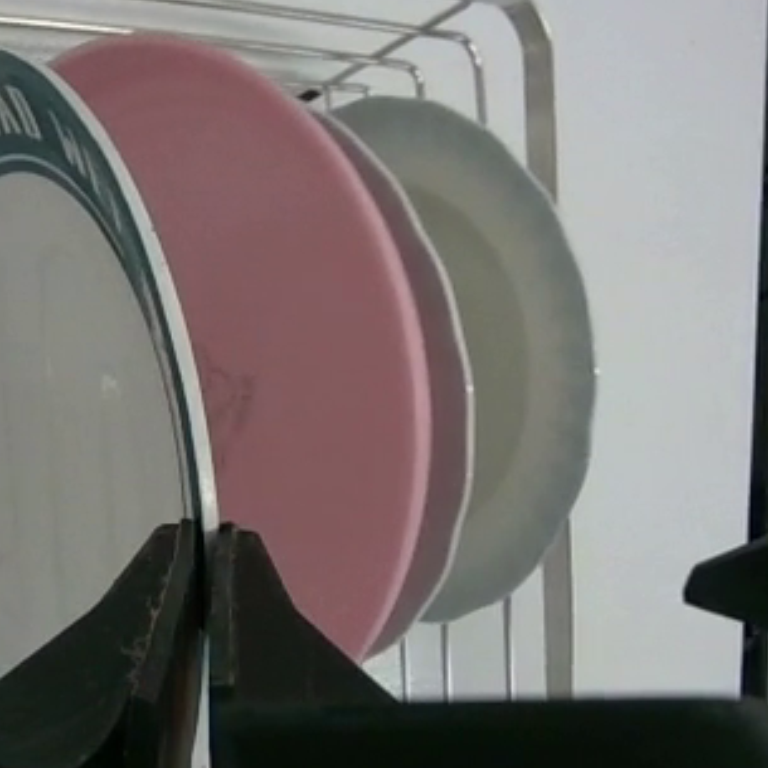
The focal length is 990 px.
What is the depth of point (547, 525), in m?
0.297
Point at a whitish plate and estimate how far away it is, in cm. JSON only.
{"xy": [519, 358], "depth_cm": 28.9}
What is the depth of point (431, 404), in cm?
22.9
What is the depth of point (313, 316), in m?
0.229
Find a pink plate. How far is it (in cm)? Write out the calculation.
Pixel: (305, 323)
Edges: (184, 43), (394, 607)
Span in the image = √((394 − 184)² + (607 − 43)²) = 602 px
Real span ≈ 14.7 cm
Distance from the camera = focal length × real span ÷ span in the image = 990 × 14.7 ÷ 602 = 24.2 cm
